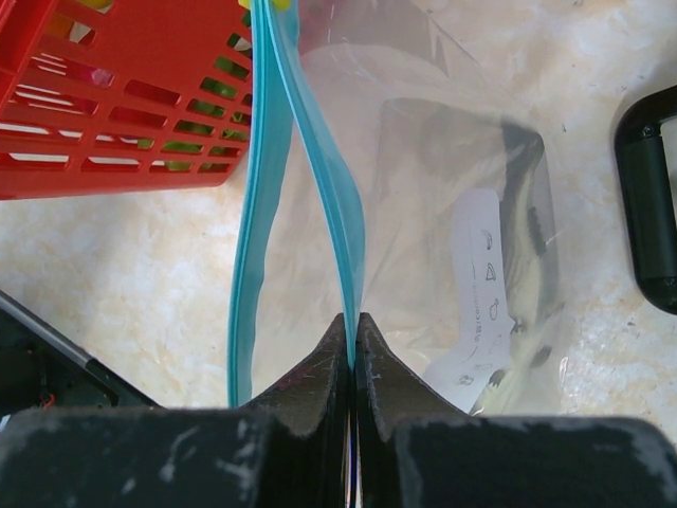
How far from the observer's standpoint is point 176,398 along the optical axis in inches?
16.53

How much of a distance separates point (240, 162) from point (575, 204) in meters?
0.262

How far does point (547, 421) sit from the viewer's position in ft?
0.106

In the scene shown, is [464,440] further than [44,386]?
No

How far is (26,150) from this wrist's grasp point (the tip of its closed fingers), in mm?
164

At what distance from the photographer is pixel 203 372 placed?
1.343 ft

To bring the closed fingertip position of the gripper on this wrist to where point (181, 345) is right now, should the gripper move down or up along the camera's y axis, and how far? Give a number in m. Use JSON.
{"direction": "down", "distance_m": 0.060}

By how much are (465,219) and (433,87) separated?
0.101 m

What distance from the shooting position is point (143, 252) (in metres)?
0.425

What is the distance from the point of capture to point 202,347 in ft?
1.340

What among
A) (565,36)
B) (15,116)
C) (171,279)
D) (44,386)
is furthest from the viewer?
(44,386)

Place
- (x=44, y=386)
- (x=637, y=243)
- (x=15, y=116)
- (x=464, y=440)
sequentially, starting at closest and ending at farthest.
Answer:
(x=464, y=440)
(x=15, y=116)
(x=637, y=243)
(x=44, y=386)

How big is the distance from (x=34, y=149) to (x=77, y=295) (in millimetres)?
285

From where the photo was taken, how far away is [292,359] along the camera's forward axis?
0.382 m

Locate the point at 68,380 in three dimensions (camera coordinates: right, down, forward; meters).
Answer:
(-0.257, 0.120, 0.448)

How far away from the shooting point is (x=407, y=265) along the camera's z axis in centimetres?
33.9

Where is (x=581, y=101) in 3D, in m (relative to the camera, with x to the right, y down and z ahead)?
(0.166, -0.104, 0.301)

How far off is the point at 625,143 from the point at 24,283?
0.543 meters

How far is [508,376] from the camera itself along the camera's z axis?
1.065 feet

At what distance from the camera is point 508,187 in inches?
12.52

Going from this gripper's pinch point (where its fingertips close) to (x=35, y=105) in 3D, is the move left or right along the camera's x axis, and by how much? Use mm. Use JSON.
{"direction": "left", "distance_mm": 129}

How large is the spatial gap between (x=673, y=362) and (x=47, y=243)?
0.542 meters

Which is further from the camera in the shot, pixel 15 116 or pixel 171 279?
pixel 171 279

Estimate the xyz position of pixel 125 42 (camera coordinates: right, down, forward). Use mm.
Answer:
(-93, -92, 205)

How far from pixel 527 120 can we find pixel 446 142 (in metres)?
0.057

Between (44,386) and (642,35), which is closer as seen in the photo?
(642,35)

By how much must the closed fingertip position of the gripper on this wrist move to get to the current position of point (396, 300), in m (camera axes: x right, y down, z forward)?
(0.039, 0.013, 0.195)
